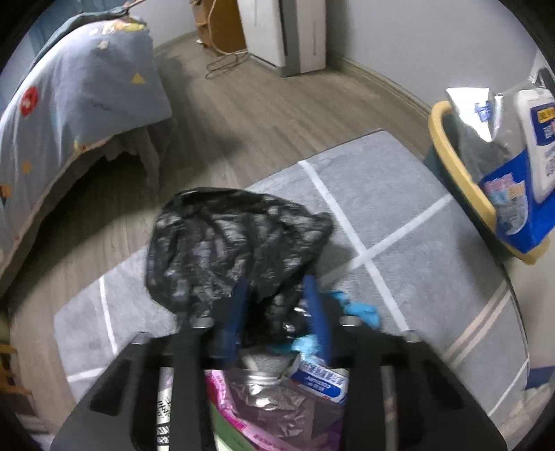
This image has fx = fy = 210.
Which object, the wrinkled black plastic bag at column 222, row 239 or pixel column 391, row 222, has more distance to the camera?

pixel column 391, row 222

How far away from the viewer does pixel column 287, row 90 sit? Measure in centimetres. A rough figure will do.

about 67 centimetres

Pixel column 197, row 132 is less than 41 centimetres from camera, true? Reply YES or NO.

NO

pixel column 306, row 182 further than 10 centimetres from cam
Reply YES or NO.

YES

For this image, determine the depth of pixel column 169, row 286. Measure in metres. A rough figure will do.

about 0.13 metres

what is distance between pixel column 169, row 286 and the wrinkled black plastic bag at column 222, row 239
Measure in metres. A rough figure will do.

about 0.05 metres

